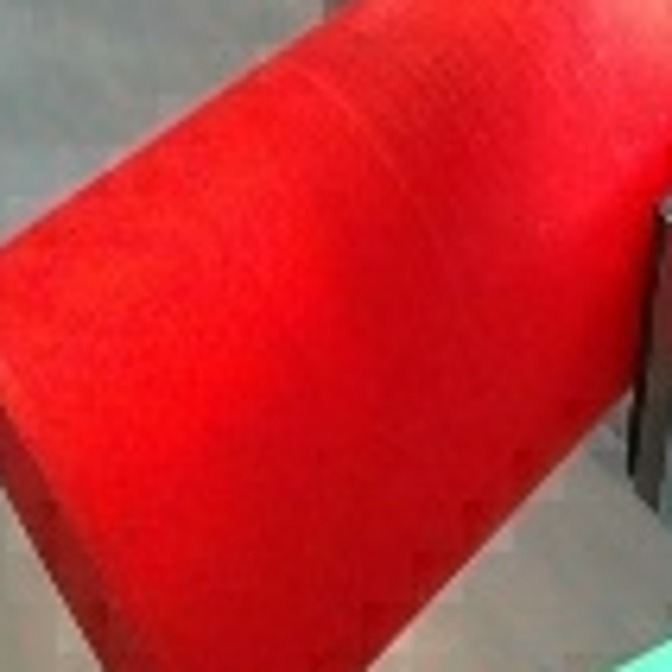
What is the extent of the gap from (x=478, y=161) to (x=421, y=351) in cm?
1.7

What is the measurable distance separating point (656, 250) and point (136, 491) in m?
0.060

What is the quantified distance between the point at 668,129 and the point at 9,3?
0.373 m

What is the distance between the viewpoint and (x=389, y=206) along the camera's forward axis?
0.333 feet

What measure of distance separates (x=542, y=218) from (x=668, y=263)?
0.015 m

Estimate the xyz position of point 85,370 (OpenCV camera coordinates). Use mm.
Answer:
(-22, 3, 94)

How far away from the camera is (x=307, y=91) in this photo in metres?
0.108

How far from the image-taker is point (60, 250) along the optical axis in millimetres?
101

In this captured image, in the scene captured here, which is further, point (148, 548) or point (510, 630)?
point (510, 630)

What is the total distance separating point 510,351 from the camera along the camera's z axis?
0.344 ft

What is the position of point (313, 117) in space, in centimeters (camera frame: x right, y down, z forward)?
(-0.2, -1.7, 10.5)

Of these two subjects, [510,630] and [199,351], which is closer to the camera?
[199,351]

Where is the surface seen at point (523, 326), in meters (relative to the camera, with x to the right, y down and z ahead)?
(0.020, -0.001, 0.105)

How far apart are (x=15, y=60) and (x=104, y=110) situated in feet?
0.124

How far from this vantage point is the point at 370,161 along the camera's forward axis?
10.3 cm

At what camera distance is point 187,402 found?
0.307 feet

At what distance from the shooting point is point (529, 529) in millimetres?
487

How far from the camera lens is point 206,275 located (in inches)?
3.85

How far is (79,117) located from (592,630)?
279 mm

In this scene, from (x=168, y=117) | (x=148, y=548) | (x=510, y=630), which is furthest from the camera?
(x=168, y=117)

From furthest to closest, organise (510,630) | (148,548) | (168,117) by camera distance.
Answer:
(168,117) → (510,630) → (148,548)

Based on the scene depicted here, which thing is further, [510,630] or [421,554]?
[510,630]

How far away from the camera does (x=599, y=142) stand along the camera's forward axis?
4.31 inches
